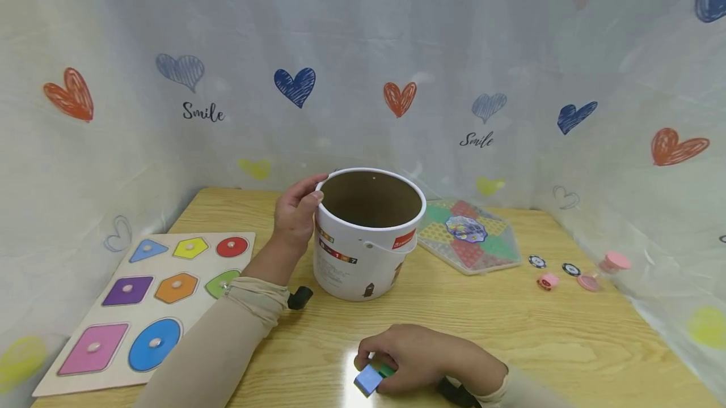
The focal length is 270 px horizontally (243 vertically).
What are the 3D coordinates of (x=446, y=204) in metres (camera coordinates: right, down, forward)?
(0.223, 0.002, 0.754)

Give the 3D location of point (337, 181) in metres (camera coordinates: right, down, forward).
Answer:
(-0.058, -0.048, 0.537)

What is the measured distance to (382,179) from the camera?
565 mm

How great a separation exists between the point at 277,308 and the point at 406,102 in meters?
0.488

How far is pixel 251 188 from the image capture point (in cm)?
71.1

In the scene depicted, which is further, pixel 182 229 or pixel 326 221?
pixel 182 229

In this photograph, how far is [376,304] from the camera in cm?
50.4

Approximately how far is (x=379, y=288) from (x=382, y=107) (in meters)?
0.403

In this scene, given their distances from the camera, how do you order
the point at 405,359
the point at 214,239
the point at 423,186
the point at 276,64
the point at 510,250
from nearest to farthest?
1. the point at 405,359
2. the point at 276,64
3. the point at 214,239
4. the point at 510,250
5. the point at 423,186

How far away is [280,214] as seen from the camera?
1.344 feet

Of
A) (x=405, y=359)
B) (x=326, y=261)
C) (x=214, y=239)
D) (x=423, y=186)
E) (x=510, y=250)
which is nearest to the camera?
(x=405, y=359)

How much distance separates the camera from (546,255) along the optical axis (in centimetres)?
66.8

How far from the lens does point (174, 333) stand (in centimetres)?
40.6

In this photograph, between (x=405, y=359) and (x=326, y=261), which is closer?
(x=405, y=359)

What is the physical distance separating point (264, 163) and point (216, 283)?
32.5 cm

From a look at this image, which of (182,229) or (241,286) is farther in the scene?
(182,229)

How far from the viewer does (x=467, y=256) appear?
0.609 m

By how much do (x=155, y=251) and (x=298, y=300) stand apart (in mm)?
328

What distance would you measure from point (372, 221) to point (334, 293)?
182 mm

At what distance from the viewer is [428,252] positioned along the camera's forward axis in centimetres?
60.9

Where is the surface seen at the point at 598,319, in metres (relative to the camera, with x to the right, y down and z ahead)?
(0.461, 0.256, 0.535)

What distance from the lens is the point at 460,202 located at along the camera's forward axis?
0.771 meters

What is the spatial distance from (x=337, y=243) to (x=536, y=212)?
0.678 metres
